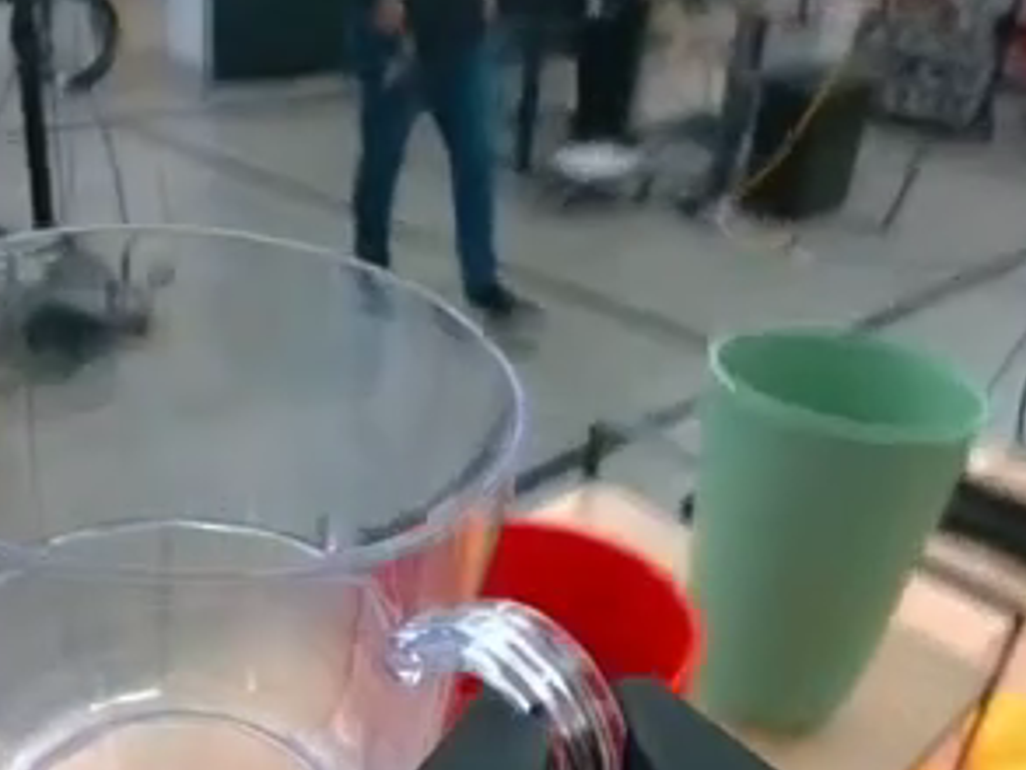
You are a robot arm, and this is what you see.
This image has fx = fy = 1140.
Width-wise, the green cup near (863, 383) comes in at 0.07 m.
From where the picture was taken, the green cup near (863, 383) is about 0.38 m away.
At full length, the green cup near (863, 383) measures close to 0.14 m.
